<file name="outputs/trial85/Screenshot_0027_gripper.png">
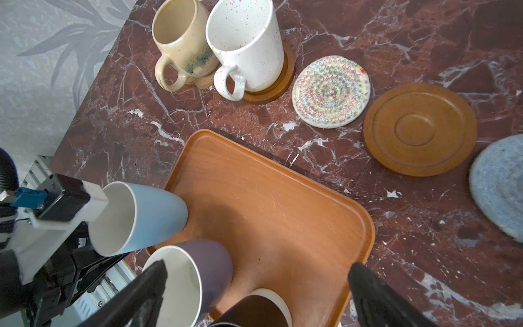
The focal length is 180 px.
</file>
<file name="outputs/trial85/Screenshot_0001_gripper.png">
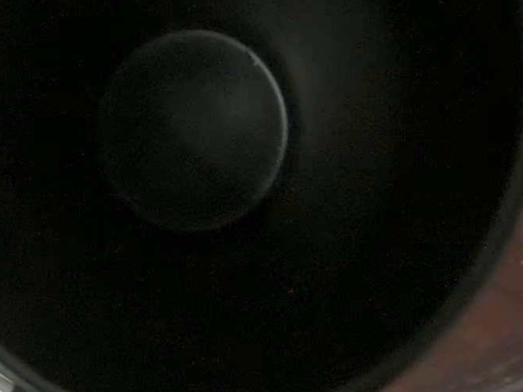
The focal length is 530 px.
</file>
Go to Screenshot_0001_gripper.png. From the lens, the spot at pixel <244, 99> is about one hundred sixty-two millimetres away.
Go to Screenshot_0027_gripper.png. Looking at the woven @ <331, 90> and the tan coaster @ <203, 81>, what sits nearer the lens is the woven.
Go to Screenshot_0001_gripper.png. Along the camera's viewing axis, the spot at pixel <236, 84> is one hundred sixty-one millimetres out.
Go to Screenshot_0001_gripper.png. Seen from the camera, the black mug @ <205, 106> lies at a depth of one hundred sixty millimetres.
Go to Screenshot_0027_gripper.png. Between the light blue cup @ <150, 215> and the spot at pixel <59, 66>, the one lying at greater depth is the spot at pixel <59, 66>.
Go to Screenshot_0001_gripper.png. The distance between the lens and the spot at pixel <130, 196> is one hundred fifty-seven millimetres.
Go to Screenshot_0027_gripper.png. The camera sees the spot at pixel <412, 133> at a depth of two hundred twenty-four millimetres.
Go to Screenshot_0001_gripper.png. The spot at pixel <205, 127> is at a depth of one hundred sixty millimetres.
